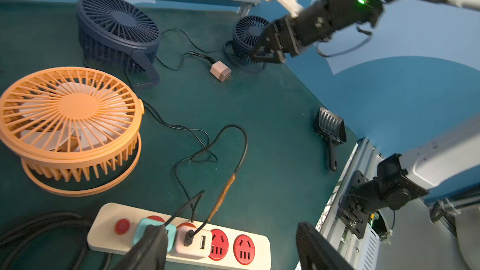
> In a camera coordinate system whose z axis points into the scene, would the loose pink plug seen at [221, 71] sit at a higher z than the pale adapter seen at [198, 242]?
yes
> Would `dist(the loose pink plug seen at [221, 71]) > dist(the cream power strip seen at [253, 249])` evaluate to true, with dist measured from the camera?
yes
